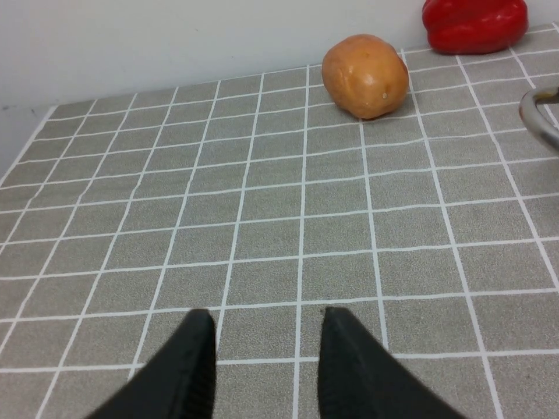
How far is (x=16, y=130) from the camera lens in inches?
22.62

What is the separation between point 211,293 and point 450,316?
0.138 metres

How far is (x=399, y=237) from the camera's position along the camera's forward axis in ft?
1.097

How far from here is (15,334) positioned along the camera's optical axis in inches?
12.54

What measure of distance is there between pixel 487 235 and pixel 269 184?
0.506ft

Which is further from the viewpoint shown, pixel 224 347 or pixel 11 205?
pixel 11 205

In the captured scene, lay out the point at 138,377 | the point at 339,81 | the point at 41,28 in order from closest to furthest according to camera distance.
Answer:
the point at 138,377
the point at 339,81
the point at 41,28

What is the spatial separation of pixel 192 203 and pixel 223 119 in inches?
4.61

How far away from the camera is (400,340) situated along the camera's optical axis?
0.912ft

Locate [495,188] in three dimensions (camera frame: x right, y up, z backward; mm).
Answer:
(142, 14, -355)

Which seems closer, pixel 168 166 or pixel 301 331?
pixel 301 331

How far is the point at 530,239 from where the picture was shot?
31.8 centimetres

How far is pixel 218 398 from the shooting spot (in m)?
0.266

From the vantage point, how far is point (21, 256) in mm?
374

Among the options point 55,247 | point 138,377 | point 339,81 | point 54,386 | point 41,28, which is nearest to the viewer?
point 138,377

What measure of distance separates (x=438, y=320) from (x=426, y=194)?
0.104m

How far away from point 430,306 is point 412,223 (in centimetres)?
6.7

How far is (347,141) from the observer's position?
421 mm

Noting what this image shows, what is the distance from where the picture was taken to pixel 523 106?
11.24 inches

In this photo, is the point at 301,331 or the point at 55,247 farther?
the point at 55,247

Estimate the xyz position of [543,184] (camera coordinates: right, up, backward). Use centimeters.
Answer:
(17.1, 1.6, -35.1)

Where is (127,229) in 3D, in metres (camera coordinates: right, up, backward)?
(-0.111, -0.015, -0.379)

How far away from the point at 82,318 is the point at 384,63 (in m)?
0.288
